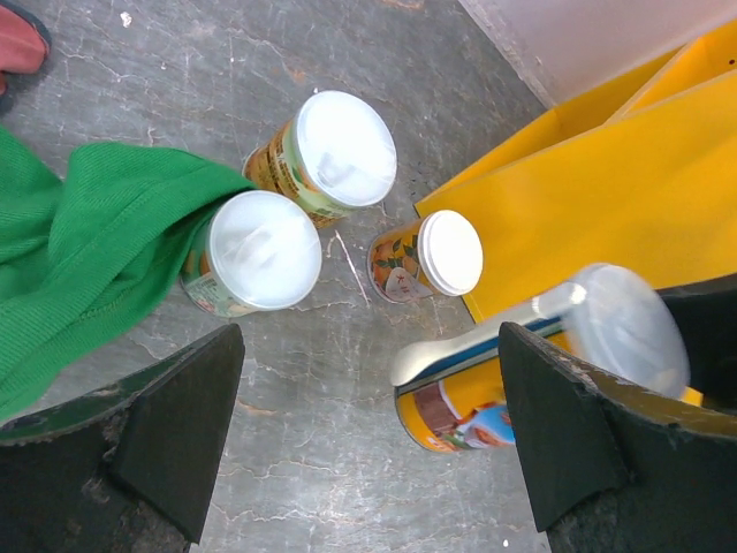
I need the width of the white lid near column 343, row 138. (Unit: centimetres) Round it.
7 cm

